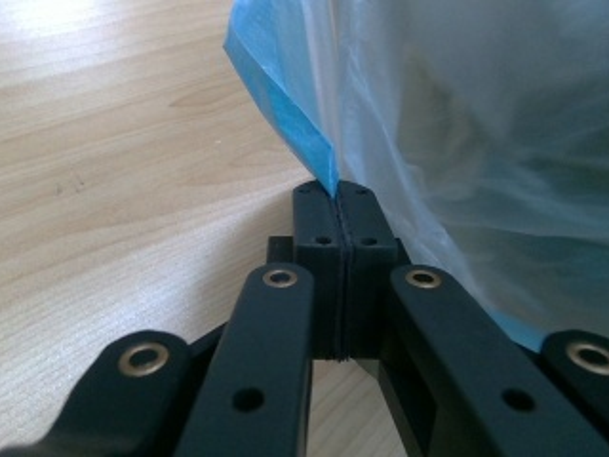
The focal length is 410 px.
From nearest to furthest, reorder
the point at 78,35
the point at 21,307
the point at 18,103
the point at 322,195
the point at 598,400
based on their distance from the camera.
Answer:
the point at 598,400 < the point at 322,195 < the point at 21,307 < the point at 18,103 < the point at 78,35

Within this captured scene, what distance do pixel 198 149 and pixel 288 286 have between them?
0.19 meters

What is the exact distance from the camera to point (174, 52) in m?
0.28

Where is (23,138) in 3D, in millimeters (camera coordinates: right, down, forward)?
(-149, -48, 218)

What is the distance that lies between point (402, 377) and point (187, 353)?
0.136ft

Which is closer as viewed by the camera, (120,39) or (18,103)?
(18,103)

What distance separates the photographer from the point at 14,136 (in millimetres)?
217

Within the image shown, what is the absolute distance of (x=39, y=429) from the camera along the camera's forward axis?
0.16 m

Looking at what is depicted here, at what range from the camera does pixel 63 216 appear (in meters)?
0.20

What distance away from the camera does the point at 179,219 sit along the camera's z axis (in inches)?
8.72

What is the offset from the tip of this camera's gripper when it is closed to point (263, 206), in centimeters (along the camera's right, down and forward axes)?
(-2.9, -0.8, 13.3)

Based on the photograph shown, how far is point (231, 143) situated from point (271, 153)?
0.03m

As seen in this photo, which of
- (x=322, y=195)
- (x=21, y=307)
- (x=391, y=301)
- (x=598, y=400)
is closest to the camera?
(x=598, y=400)

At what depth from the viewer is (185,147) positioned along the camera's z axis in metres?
0.24

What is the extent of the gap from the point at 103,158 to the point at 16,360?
0.11m

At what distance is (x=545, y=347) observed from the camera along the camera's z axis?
0.06 m

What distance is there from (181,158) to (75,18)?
0.13m

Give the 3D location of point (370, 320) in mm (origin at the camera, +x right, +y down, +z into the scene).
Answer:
(14, 20, 90)

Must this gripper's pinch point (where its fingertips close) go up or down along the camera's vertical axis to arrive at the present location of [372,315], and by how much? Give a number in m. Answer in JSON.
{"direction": "down", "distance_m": 0.023}

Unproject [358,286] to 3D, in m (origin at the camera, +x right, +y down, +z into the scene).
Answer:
(0.012, 0.012, 0.088)

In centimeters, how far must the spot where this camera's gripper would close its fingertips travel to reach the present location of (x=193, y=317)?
11.9

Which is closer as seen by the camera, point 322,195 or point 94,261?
point 322,195

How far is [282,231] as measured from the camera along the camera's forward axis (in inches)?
9.31

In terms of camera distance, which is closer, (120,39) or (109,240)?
(109,240)

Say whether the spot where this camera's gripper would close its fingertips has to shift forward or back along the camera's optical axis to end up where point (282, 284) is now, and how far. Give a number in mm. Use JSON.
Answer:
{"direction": "back", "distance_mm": 32}

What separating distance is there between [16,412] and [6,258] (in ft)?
0.22

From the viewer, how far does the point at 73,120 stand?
0.759 ft
